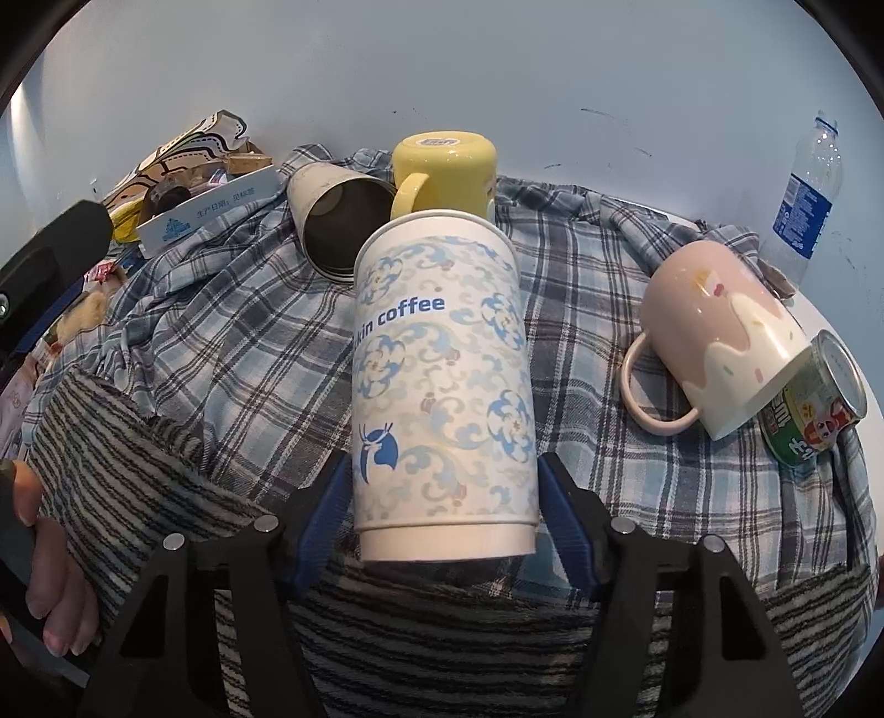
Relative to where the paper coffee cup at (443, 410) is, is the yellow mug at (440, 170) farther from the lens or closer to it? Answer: Farther.
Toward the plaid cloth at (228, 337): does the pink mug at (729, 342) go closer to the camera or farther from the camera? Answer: Farther.
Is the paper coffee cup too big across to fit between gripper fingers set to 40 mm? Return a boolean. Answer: True
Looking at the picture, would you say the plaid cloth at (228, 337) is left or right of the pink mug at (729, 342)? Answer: Left.
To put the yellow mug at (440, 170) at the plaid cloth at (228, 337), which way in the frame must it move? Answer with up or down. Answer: Down.
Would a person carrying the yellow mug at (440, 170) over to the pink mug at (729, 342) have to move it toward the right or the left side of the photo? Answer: Right.
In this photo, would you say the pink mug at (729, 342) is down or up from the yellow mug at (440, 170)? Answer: Down.
